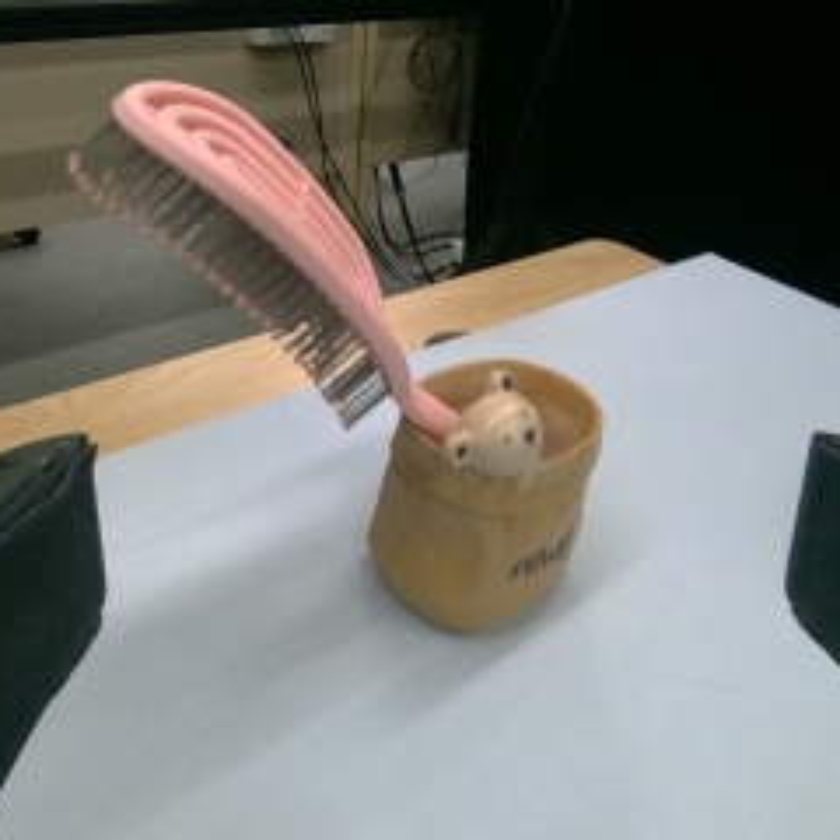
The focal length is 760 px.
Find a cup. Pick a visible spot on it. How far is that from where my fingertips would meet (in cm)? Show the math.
Where the fingertips would meet: pixel (429, 471), depth ≈ 11.4 cm
Cup: pixel (474, 533), depth ≈ 26.3 cm
Forward = object depth − fingertip depth = 26.3 − 11.4 = 14.9 cm
Right of the fingertips ≈ 2.8 cm
Down from the fingertips ≈ 3.2 cm
Total distance = √(forward² + right² + down²) = √(14.9² + 2.8² + 3.2²) = 15.5 cm
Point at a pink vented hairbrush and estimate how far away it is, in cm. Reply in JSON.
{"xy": [180, 166], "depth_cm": 17.8}
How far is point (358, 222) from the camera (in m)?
1.719
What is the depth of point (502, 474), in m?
0.241
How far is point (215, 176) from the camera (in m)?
0.177
